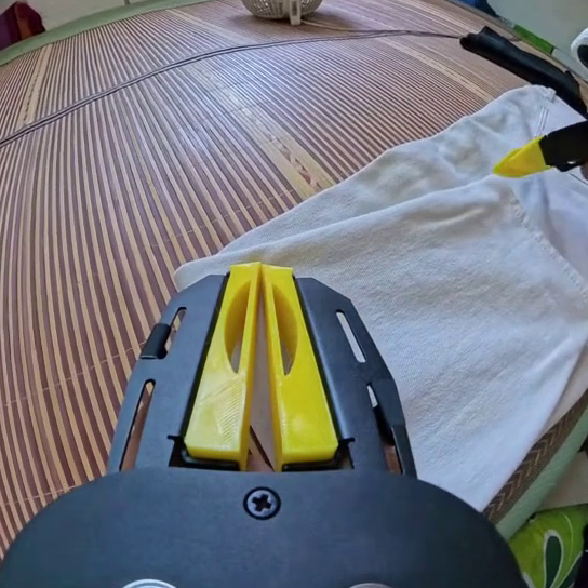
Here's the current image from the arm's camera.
Identify the one closer to the camera: the surface at (289, 259) or the surface at (175, 184).
surface at (289, 259)

Of the surface at (258, 9) and the surface at (132, 129), is the latter farther from the camera? True or false?
false

which of the surface at (389, 144) and the surface at (22, 56) does the camera see from farther away
surface at (22, 56)

what depth is the surface at (10, 129) at
(in cm) Leave out the unit.
42.8

Could you work out the distance between the surface at (258, 9) and the surface at (22, 56)? (in cm) Leave out the unit.
109.4

